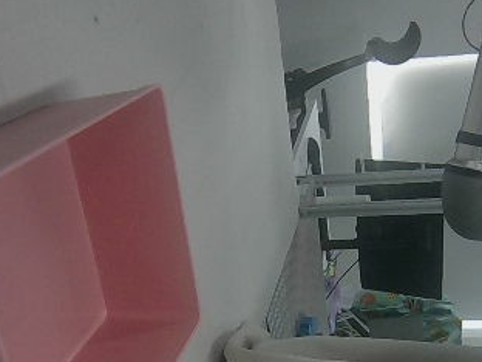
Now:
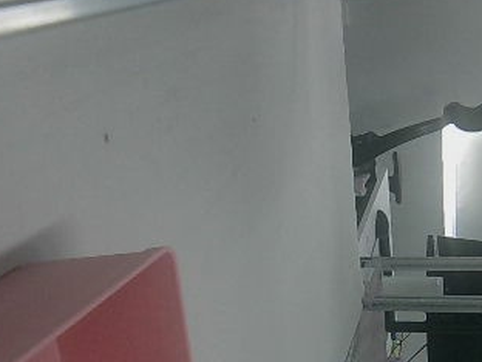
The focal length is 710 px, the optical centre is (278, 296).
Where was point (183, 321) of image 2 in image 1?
[170, 144]
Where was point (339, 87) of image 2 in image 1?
[270, 9]
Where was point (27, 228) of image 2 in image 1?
[49, 77]
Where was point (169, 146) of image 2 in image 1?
[138, 34]
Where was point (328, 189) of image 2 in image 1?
[264, 100]
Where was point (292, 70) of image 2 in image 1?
out of view
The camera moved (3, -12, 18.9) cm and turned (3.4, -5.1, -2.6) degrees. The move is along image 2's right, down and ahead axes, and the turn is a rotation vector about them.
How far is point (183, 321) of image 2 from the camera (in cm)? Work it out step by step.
In image 1: (170, 144)
Lens distortion: small
Without the rotation = (170, 144) rotated by (-3.4, 5.1, 2.6) degrees = (241, 186)
Shift in y = 186 - 321 = -135 px
Pixels from centre = 186 - 296 = -110 px
Depth = (focal length × move down - pixels from centre × move ahead) / shift = (710 × (-12) - (-110) × 18.9) / (-135) = (-8520 - (-2079)) / (-135) = -6441 / (-135) = 47.7 cm
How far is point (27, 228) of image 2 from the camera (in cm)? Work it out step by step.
In image 1: (49, 77)
Lens distortion: small
Without the rotation = (49, 77) rotated by (-3.4, 5.1, 2.6) degrees = (129, 119)
Shift in y = 119 - 228 = -109 px
Pixels from centre = 119 - 296 = -177 px
Depth = (focal length × move down - pixels from centre × move ahead) / shift = (710 × (-12) - (-177) × 18.9) / (-109) = (-8520 - (-3345.3)) / (-109) = -5174.7 / (-109) = 47.5 cm
